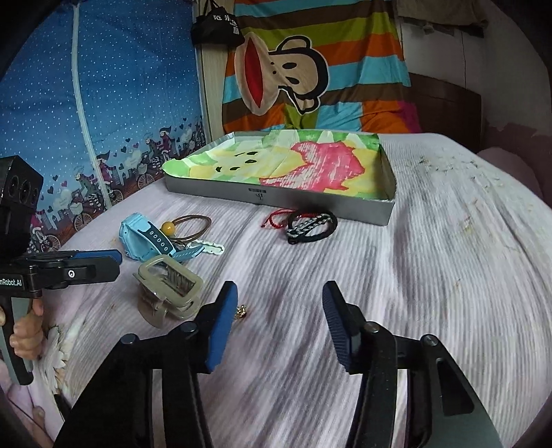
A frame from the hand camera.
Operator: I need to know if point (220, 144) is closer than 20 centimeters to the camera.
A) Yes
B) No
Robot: B)
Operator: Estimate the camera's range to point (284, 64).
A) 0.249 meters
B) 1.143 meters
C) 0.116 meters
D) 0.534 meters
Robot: B)
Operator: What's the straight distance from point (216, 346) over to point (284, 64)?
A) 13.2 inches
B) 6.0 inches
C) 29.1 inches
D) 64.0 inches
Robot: D)
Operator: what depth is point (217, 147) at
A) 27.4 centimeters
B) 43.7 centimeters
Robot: B)
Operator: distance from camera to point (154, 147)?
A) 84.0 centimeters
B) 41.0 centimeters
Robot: A)
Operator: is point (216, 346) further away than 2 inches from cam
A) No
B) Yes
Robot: B)
